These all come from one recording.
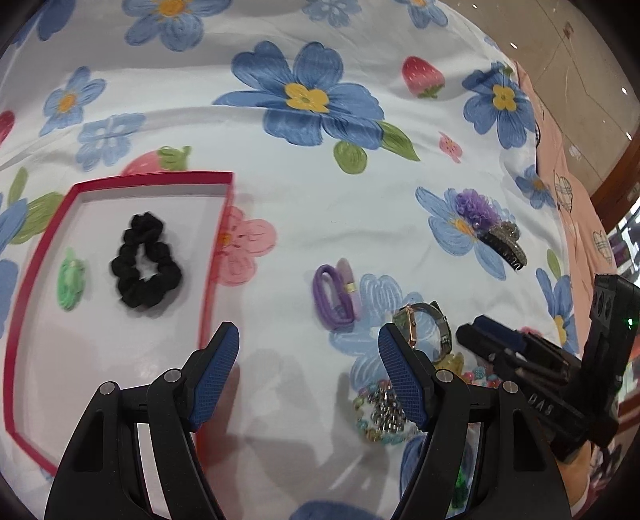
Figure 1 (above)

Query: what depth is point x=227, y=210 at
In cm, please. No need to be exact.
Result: 20
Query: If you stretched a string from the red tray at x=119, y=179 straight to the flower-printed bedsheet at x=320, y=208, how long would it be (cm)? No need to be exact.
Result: 22
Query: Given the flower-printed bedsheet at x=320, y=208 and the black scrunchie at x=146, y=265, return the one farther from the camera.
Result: flower-printed bedsheet
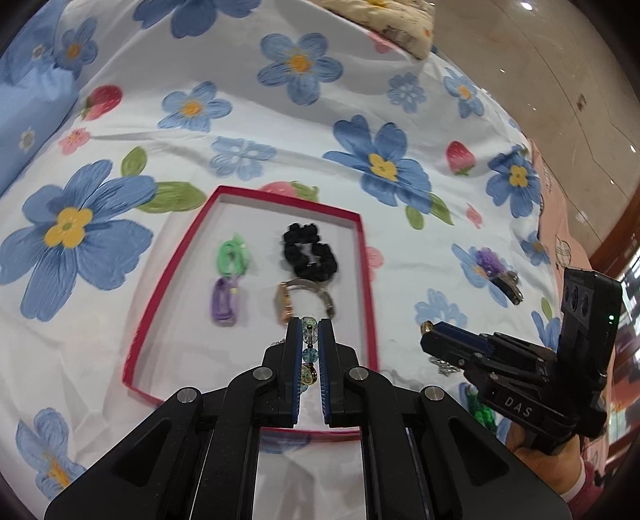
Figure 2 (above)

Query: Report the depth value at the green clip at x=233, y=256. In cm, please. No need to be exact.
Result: 27
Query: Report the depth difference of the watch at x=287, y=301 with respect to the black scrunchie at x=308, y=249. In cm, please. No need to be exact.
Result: -7
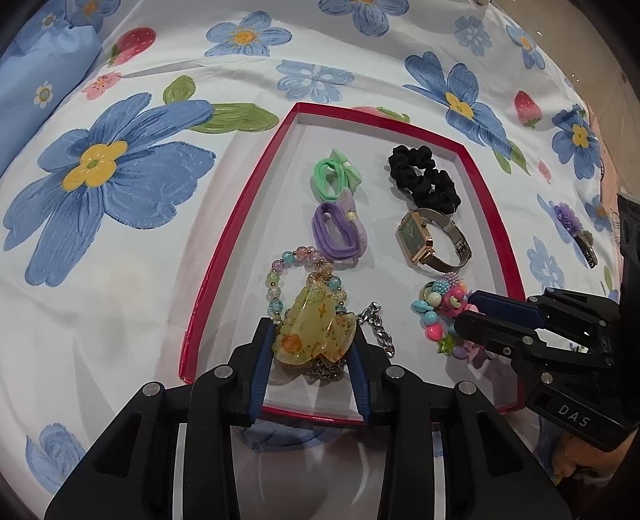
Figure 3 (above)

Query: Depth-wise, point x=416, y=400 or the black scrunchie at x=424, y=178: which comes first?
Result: point x=416, y=400
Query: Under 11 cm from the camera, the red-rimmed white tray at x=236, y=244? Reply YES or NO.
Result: NO
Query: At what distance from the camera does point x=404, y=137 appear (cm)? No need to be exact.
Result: 25
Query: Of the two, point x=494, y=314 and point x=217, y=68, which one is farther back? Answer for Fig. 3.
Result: point x=217, y=68
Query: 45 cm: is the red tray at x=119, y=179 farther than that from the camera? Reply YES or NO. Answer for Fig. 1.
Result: NO
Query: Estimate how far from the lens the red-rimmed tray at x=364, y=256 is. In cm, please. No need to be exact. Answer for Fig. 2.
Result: 30
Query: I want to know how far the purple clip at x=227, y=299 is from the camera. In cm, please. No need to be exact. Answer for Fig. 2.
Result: 23
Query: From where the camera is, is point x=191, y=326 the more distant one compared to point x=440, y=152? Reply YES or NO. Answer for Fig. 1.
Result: NO
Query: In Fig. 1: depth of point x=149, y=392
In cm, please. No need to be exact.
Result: 6
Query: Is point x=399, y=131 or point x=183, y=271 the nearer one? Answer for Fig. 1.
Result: point x=183, y=271
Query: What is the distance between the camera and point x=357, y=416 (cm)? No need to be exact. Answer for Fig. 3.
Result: 11
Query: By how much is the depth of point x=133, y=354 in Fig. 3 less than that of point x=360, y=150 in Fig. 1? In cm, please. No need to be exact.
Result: 21
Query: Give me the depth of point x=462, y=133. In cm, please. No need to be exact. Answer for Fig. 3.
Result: 30
